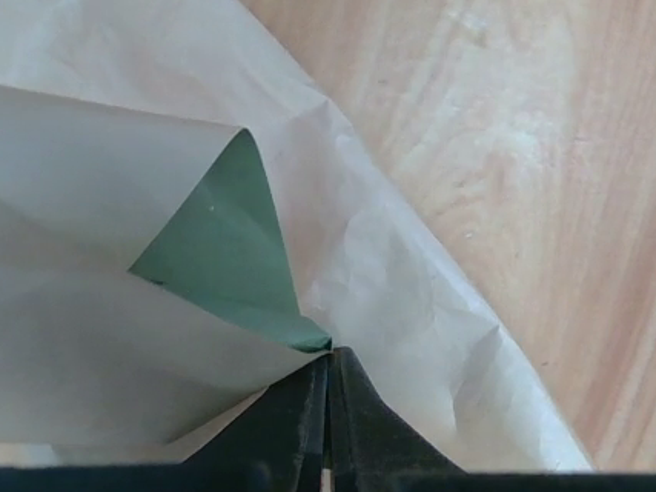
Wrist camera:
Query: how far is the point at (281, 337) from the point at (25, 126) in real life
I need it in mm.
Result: 77 millimeters
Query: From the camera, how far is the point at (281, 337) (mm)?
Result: 152 millimeters
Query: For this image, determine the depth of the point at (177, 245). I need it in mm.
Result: 164 millimeters
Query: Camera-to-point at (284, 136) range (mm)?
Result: 166 millimeters
